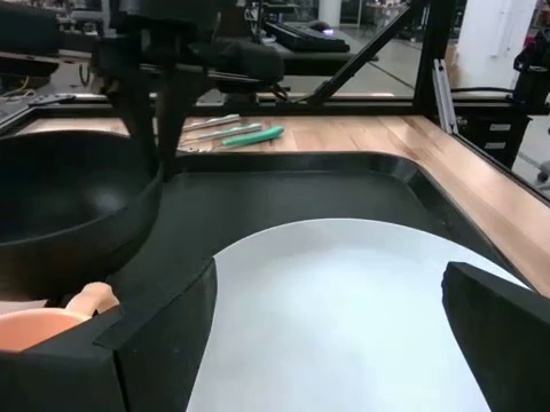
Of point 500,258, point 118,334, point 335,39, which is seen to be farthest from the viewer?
point 335,39

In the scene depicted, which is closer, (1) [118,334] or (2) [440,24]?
(1) [118,334]

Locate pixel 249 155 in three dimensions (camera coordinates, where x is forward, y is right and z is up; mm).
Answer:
(512, -34, 70)

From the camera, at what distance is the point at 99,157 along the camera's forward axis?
30.4 centimetres

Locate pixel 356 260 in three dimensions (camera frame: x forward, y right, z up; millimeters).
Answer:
(322, 72, -48)

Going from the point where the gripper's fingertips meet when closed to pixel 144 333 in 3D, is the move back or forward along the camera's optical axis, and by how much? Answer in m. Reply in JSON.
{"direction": "back", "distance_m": 0.042}

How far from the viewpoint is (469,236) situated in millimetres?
349

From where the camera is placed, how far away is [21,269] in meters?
0.195

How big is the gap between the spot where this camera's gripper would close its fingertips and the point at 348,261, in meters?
0.220

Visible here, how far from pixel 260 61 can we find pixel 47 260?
198 millimetres

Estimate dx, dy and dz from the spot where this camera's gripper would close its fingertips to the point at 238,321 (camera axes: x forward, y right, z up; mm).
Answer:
(146, -41, -59)

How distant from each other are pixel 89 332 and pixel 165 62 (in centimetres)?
21.5

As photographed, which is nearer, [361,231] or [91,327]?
[91,327]

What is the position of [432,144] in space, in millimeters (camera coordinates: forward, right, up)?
(601, 262, 102)

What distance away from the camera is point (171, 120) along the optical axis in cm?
26.0

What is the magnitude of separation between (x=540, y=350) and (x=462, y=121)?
0.765m

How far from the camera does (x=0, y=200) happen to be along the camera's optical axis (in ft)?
0.939

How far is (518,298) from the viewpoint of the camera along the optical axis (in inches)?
2.96

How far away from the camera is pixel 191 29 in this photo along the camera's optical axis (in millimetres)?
245

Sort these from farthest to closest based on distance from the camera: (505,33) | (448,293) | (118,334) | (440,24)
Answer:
1. (505,33)
2. (440,24)
3. (448,293)
4. (118,334)

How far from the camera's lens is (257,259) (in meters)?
0.304

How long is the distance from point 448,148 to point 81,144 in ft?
1.711

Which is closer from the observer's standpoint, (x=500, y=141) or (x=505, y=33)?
(x=500, y=141)

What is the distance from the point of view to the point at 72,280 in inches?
8.53

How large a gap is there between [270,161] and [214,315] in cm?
29.3

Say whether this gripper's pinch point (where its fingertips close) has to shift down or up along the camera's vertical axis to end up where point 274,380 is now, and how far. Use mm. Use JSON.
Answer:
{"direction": "down", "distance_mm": 83}

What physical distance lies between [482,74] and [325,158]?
3.366 m
